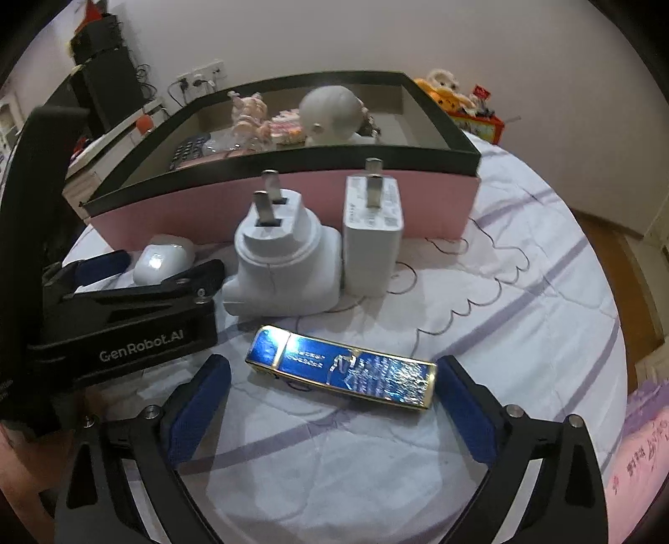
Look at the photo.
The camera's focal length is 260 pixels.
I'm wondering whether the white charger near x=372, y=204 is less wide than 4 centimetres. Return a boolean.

true

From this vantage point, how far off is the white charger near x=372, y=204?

10 centimetres

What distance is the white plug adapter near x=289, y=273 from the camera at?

11 centimetres

